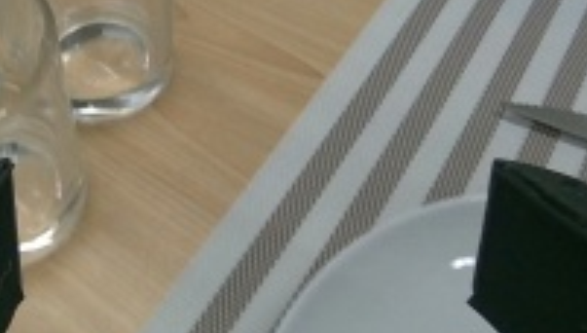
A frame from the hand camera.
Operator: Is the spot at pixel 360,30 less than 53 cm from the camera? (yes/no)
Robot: Yes
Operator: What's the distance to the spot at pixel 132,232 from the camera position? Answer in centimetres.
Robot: 23.1 cm
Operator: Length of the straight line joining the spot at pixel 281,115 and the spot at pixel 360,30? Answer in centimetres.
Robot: 6.4 cm
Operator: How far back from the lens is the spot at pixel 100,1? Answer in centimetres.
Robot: 20.2 cm
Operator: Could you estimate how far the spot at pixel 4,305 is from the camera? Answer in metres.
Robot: 0.085 m
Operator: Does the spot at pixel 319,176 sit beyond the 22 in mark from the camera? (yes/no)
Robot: No
